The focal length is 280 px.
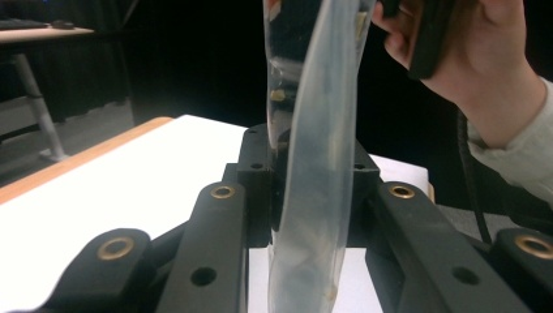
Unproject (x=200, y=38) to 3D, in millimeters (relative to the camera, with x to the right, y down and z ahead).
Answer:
(-318, -492, 1173)

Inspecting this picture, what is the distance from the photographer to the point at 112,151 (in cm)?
48.7

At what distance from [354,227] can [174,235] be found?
0.053 m

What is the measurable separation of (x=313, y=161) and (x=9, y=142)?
8.196 feet

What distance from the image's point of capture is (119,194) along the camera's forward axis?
38.8 cm

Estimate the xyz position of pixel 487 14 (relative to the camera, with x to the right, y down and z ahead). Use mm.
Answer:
(166, -112, 221)

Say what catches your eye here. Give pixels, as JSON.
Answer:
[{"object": "film", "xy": [316, 162]}]

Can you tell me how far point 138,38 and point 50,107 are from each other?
49.22 inches

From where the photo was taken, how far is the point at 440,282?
0.162ft

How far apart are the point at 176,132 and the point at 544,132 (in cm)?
54.4

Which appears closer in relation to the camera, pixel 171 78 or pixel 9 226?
pixel 9 226

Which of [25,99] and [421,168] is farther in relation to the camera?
[25,99]

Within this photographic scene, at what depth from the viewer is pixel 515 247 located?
0.060 metres

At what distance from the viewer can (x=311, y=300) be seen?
81 mm

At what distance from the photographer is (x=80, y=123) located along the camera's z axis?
2.173 m

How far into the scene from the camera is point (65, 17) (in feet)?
6.264

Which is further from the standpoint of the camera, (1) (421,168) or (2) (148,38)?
(2) (148,38)

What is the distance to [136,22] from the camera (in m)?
1.268
